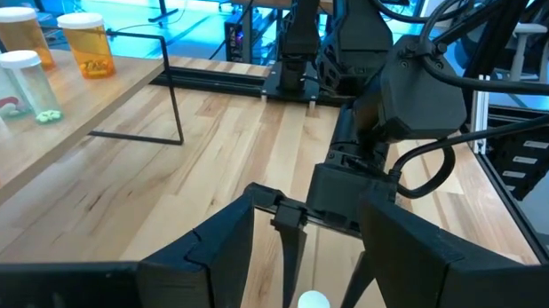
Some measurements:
camera distance difference the spot at (190, 23) vs the spot at (165, 161) (centimetres): 327.7
the spot at (244, 264) or the spot at (43, 51) farther away: spot at (43, 51)
the spot at (175, 61) vs the spot at (101, 127) farther: spot at (175, 61)
